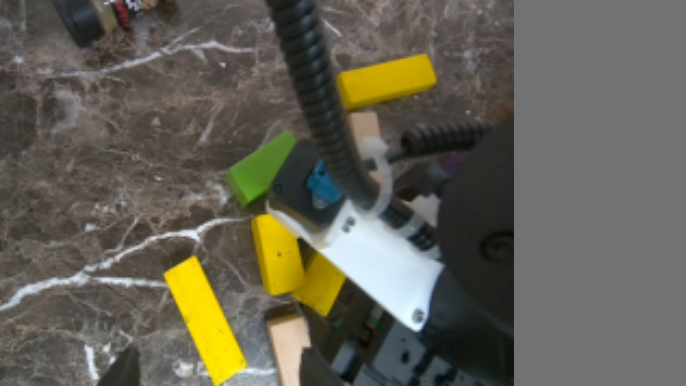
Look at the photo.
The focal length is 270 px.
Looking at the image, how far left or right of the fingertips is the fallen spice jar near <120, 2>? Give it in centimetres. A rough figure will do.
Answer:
left: 8 centimetres
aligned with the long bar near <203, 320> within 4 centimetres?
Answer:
nope
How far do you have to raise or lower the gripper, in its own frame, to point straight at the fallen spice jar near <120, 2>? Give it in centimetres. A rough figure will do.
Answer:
up: 13 centimetres
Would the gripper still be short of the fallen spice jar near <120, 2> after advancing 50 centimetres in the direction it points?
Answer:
nope
